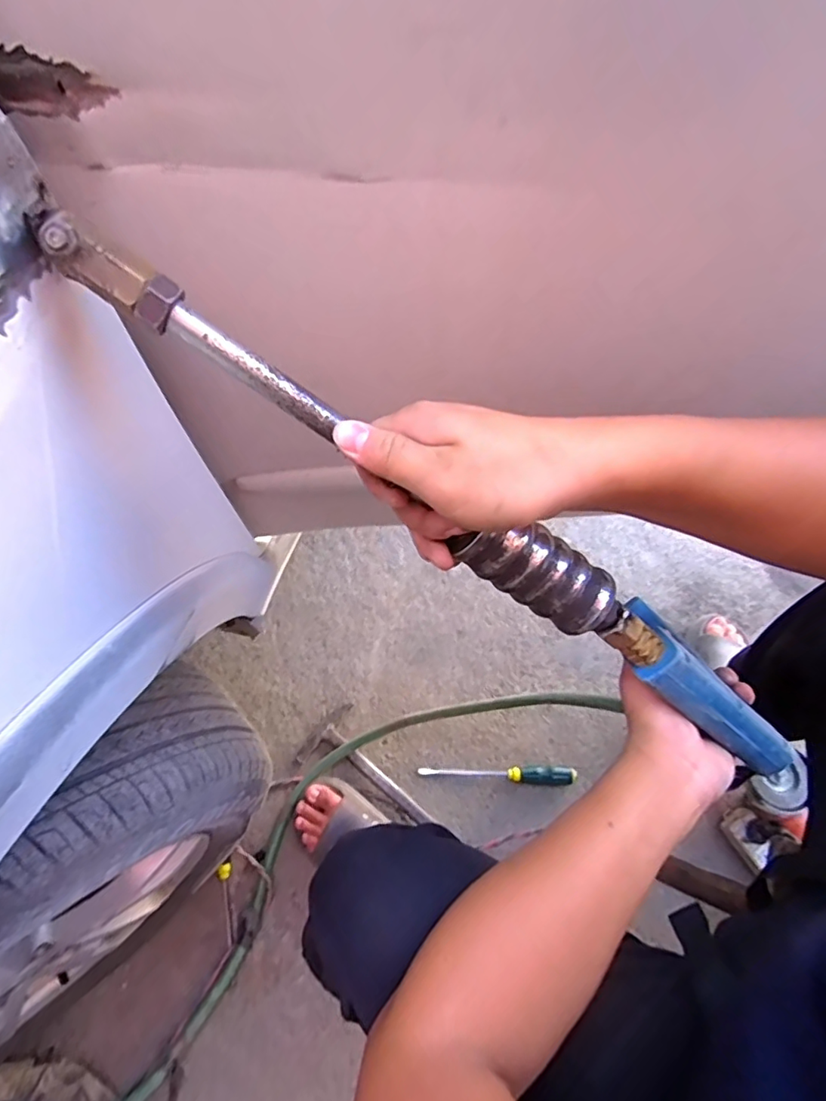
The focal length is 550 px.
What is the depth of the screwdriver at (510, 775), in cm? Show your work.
Edge pixels: (418, 775), (577, 775)
Actual span across the line of sight: about 25.9 cm
Span in the image = 577 - 418 = 159 px
Depth = focal length * actual span / span in the image = 550 * 25.9 / 159 = 89.6 cm
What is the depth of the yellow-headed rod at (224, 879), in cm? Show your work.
Edge pixels: (225, 860), (228, 950)
Actual span across the line of sight: about 13.5 cm
Span in the image = sqrt((228 - 225)^2 + (950 - 860)^2) = 90 px
Depth = focal length * actual span / span in the image = 550 * 13.5 / 90 = 82.5 cm
